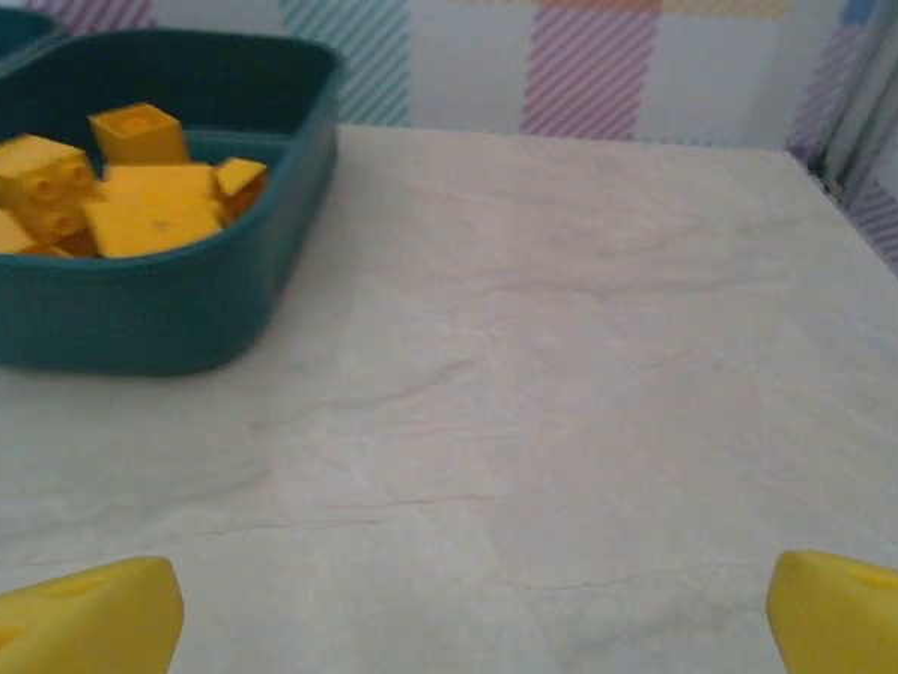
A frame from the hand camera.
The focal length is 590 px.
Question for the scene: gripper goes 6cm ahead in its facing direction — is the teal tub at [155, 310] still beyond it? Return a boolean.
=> True
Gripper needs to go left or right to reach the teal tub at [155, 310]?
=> Left.
